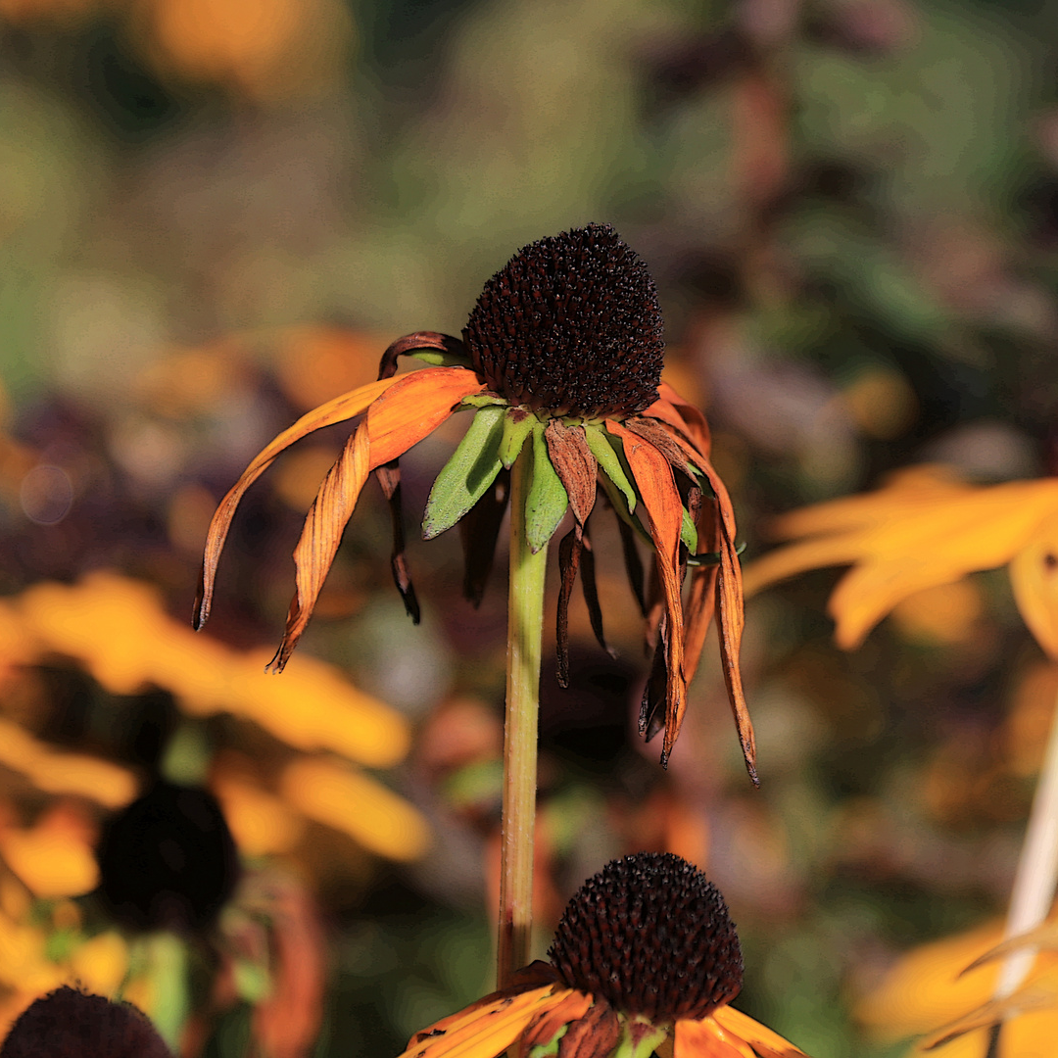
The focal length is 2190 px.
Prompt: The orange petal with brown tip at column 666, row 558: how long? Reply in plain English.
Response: Probably 0.028 m.

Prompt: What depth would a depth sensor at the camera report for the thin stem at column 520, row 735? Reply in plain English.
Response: Close to 0.198 m.

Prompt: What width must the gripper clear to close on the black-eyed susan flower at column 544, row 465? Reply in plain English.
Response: Approximately 0.047 m.

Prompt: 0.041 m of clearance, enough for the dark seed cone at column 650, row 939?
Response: yep

